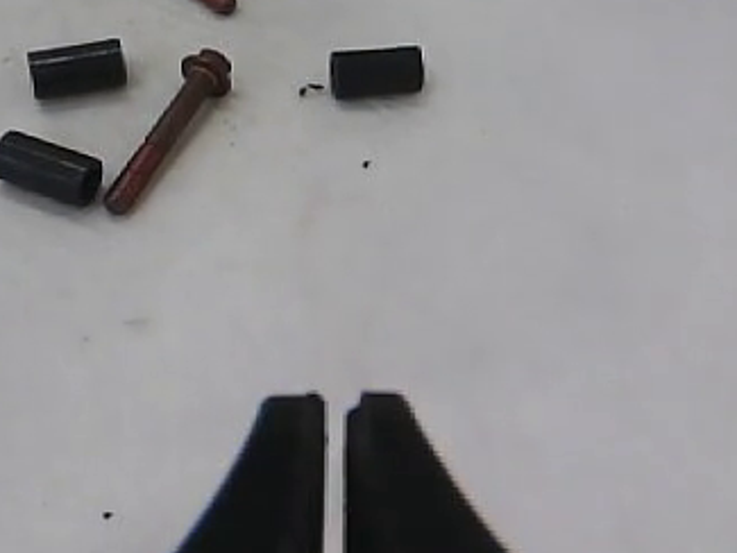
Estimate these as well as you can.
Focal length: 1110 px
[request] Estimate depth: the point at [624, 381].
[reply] about 36.7 centimeters
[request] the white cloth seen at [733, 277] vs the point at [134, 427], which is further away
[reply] the white cloth seen at [733, 277]
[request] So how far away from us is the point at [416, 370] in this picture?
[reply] about 36.2 centimeters
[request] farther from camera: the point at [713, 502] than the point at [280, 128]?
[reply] no
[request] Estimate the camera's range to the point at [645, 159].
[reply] about 42.2 centimeters
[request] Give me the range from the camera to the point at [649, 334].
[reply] about 37.8 centimeters
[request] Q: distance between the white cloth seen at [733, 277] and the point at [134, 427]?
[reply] about 21.1 centimeters
